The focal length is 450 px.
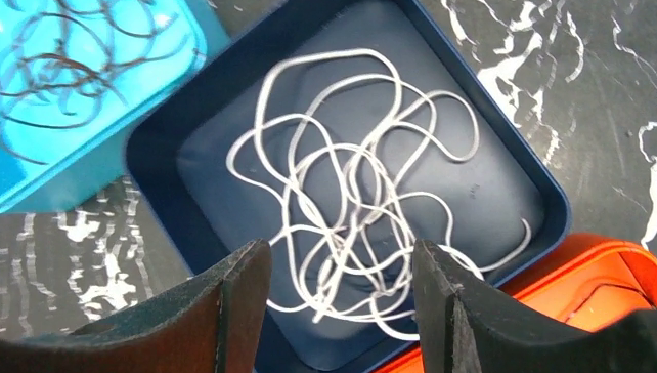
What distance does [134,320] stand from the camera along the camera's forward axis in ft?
0.266

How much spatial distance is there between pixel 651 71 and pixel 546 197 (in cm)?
9.8

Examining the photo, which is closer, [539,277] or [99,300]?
[539,277]

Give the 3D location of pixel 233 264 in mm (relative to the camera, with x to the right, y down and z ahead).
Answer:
(-24, 20, 117)

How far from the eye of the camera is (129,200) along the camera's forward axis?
323 mm

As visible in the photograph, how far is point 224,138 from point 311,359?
15.5cm

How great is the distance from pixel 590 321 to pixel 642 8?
18.4 cm

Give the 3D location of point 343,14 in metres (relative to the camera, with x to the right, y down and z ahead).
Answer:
(0.010, -0.109, 0.285)

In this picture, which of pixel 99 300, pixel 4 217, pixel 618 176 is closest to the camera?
pixel 618 176

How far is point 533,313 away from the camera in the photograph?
82 mm

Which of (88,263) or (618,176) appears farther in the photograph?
(88,263)

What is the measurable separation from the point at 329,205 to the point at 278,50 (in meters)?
0.101

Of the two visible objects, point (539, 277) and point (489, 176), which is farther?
point (489, 176)

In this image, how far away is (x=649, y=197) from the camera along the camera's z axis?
0.241 meters

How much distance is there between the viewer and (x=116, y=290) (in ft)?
1.064

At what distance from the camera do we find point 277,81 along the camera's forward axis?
0.968 ft

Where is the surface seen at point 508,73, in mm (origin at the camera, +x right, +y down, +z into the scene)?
(109, -69, 262)

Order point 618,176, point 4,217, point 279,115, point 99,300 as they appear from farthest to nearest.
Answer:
1. point 4,217
2. point 99,300
3. point 279,115
4. point 618,176

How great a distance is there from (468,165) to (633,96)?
0.103m

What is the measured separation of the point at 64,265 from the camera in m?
0.335

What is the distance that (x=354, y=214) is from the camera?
27.8 cm

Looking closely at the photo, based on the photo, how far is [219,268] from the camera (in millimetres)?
114

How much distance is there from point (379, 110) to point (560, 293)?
15.4 centimetres
